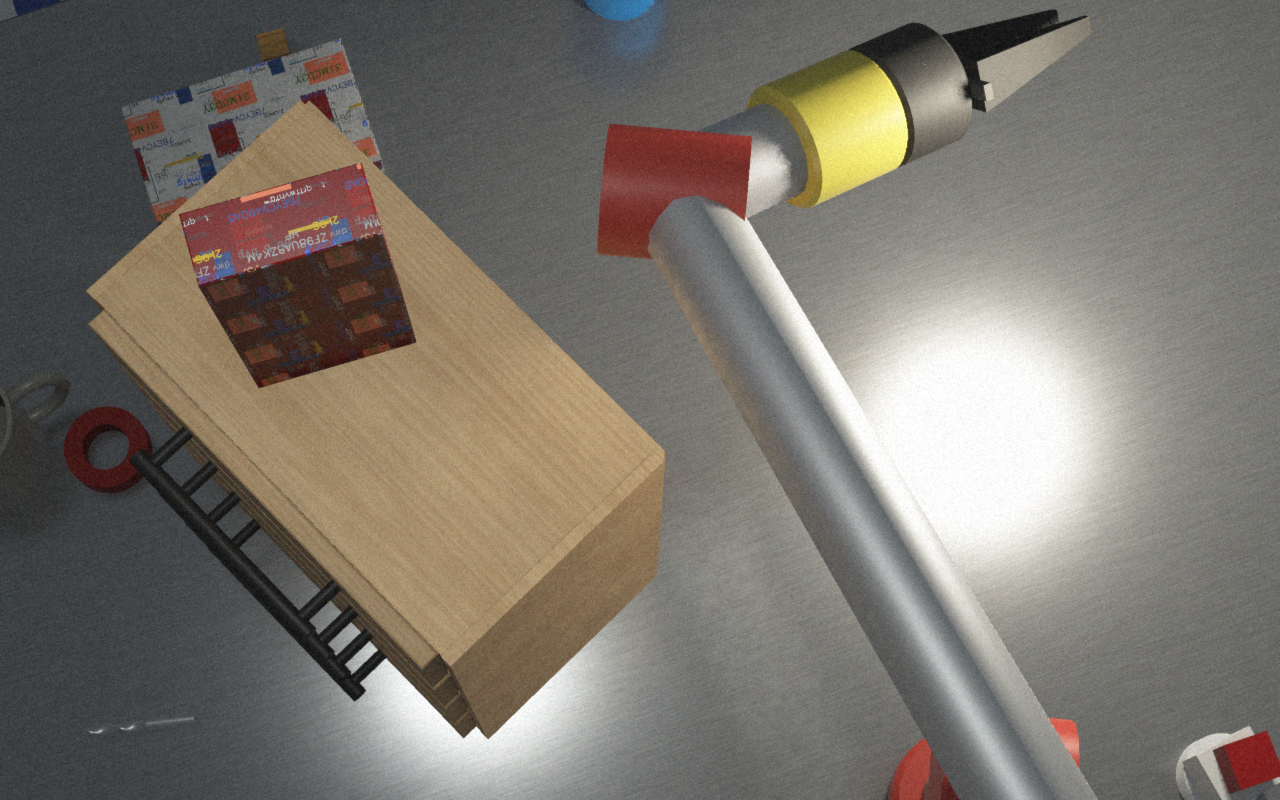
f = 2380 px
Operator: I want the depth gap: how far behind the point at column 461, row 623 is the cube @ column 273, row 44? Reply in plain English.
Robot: The depth offset of the cube @ column 273, row 44 relative to the point at column 461, row 623 is 1.4ft.
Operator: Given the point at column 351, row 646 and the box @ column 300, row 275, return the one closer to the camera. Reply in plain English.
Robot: Between the box @ column 300, row 275 and the point at column 351, row 646, the nearer to the camera turns out to be the box @ column 300, row 275.
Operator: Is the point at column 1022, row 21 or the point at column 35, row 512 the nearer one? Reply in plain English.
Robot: The point at column 1022, row 21 and the point at column 35, row 512 differ in depth, and the closer of them is the point at column 1022, row 21.
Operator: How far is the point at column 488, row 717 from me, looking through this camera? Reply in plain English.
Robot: Looking through the camera, the point at column 488, row 717 is about 5.0ft away.
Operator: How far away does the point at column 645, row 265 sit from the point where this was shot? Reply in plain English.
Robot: The point at column 645, row 265 is at a depth of 5.5ft.
